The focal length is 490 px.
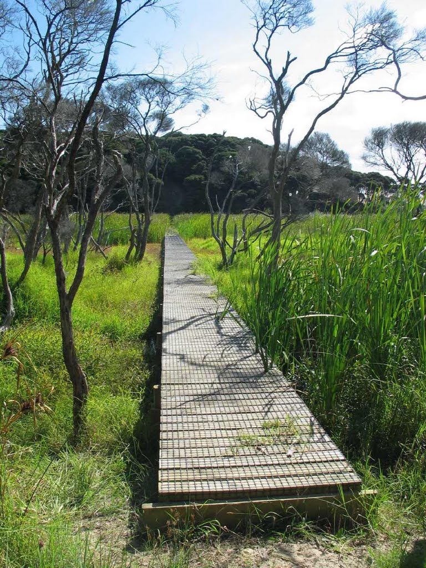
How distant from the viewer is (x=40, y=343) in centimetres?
407

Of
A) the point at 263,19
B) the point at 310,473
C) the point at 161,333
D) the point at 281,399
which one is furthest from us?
the point at 263,19

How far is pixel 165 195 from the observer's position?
79.2 feet

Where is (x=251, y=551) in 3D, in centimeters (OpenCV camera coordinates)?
(13, 91, 166)

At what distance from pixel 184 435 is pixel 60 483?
0.56m

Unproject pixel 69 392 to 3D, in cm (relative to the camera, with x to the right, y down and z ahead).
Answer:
(-100, 76, 342)

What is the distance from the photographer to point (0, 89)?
4691 millimetres

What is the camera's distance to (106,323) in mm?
5094

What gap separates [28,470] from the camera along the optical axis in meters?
2.14

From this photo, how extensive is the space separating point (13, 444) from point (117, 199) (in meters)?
19.4

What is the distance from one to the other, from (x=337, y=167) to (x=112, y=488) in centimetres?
999

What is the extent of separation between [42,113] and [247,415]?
4.74 m

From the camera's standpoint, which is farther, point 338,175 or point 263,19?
point 338,175

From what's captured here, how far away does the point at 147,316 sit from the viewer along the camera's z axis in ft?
18.5

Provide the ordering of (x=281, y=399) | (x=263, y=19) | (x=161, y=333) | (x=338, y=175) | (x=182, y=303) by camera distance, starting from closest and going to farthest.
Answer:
(x=281, y=399)
(x=161, y=333)
(x=182, y=303)
(x=263, y=19)
(x=338, y=175)

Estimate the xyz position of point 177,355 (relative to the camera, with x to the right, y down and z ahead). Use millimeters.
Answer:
(-238, 474, 3258)

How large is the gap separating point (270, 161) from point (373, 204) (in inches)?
111

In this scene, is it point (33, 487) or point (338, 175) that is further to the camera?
point (338, 175)

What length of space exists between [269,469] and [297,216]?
7.23m

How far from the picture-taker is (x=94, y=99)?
267 centimetres

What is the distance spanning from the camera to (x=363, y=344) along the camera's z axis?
2.72m

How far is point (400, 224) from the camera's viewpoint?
125 inches

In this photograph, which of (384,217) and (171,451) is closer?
(171,451)
